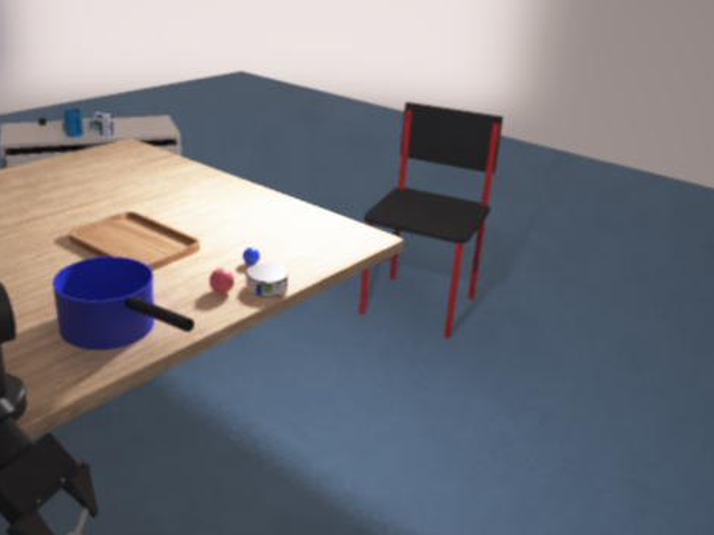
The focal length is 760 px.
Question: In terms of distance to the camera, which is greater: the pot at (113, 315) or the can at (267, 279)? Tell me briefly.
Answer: The can, I'd say.

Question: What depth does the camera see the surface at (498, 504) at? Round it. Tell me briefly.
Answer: Depth: 2.3 meters.

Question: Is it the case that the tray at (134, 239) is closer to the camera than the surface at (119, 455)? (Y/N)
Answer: Y

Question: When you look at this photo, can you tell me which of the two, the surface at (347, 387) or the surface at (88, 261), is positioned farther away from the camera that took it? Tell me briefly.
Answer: Looks like the surface at (347, 387).

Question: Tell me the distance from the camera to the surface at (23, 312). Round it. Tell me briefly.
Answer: 1.3 meters from the camera.

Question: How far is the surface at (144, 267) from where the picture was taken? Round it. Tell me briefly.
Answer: 1.3 meters or so.

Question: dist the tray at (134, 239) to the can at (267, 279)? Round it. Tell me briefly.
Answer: It's about 0.4 meters.

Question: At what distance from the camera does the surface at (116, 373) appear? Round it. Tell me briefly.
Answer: Somewhere near 1.2 meters.

